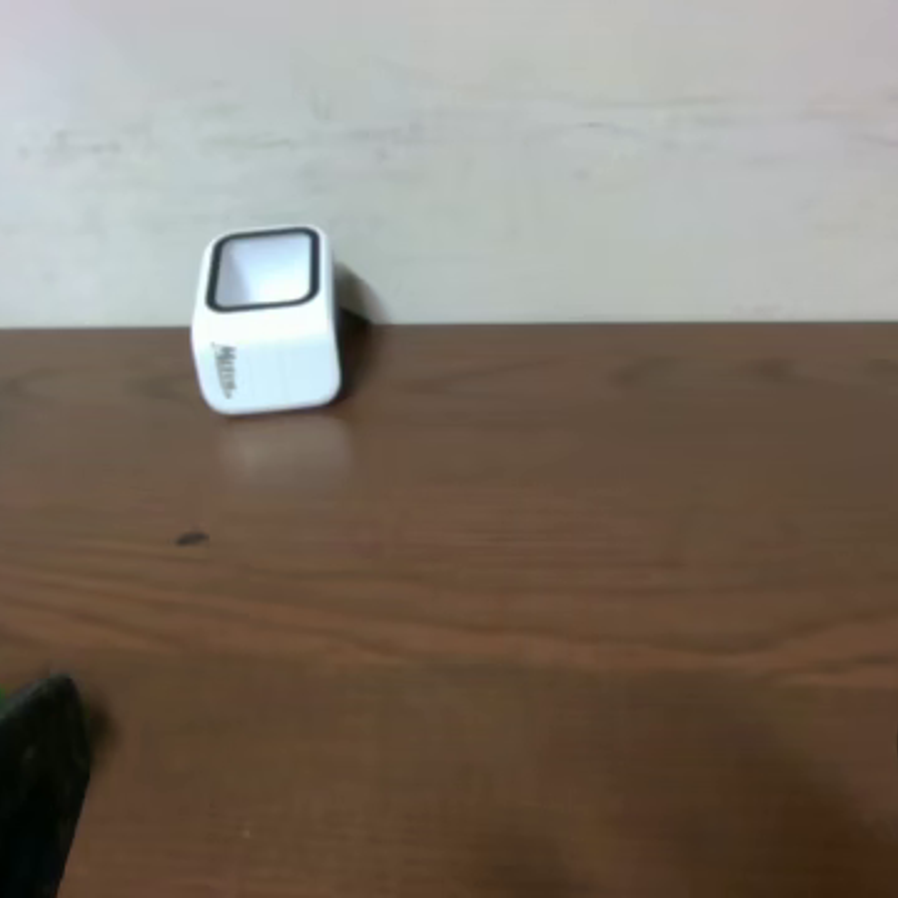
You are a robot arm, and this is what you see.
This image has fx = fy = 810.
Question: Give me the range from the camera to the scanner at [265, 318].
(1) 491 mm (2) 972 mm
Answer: (1)

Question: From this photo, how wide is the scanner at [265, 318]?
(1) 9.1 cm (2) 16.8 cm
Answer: (1)

